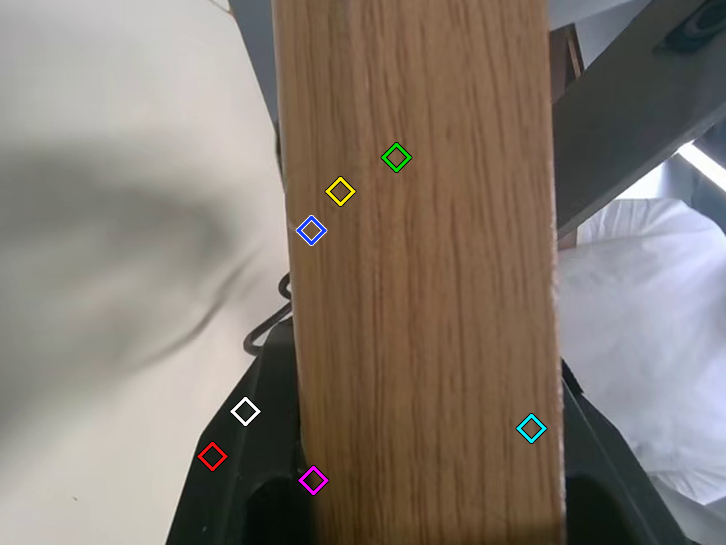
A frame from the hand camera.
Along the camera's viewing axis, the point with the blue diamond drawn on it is six centimetres out.
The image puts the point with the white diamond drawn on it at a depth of seven centimetres.
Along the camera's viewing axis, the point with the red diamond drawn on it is six centimetres out.
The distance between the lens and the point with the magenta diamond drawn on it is six centimetres.
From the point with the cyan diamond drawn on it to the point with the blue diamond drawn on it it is three centimetres.
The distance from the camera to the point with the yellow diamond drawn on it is six centimetres.
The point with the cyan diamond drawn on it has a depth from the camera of six centimetres.
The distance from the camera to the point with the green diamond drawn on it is six centimetres.
